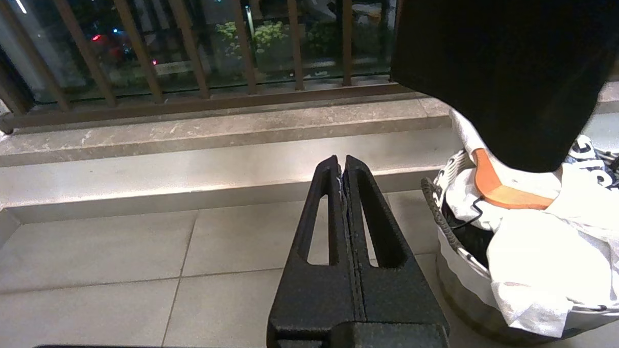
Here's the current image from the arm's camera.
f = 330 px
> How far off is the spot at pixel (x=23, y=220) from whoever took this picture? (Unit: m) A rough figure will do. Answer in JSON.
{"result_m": 1.03}
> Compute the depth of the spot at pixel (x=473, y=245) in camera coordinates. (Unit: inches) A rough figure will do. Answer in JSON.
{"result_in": 21}
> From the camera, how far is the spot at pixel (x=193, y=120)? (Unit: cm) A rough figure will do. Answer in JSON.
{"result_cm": 91}
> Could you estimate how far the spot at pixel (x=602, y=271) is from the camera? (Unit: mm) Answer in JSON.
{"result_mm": 457}
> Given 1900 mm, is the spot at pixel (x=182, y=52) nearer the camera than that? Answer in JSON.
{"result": true}
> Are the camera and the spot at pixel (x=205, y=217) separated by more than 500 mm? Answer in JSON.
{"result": true}
